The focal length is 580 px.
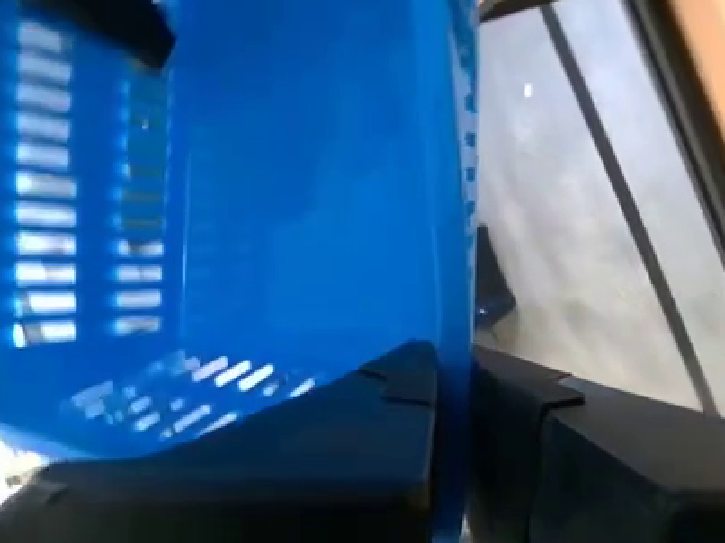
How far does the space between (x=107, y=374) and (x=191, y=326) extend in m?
0.03

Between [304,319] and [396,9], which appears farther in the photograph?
[304,319]

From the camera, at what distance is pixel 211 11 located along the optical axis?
0.605 ft

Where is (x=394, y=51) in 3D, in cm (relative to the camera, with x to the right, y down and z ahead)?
(0.9, -6.2, 16.3)

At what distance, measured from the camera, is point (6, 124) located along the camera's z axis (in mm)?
179

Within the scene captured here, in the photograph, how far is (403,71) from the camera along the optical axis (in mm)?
163

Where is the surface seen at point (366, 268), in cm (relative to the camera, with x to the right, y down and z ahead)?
(0.1, -0.1, 17.8)

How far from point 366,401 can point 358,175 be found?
0.391 feet

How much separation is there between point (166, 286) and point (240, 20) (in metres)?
0.09

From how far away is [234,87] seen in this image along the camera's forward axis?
18.9 cm

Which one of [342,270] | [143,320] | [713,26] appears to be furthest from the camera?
[713,26]

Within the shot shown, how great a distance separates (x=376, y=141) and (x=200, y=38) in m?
0.07

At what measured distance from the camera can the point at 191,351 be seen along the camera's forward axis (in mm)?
209

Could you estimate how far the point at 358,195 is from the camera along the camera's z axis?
17.5 cm

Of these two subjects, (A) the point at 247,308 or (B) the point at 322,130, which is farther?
(A) the point at 247,308

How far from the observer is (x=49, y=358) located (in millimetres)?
189

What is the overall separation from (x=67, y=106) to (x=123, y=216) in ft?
0.13

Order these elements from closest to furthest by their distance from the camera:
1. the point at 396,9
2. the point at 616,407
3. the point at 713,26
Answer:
the point at 616,407 → the point at 396,9 → the point at 713,26

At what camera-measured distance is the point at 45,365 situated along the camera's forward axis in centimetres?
18.7

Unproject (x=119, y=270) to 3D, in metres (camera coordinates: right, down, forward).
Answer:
(-0.083, 0.000, 0.205)

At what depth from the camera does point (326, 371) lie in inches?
7.35

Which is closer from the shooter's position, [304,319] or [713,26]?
[304,319]

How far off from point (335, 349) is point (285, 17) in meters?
0.10
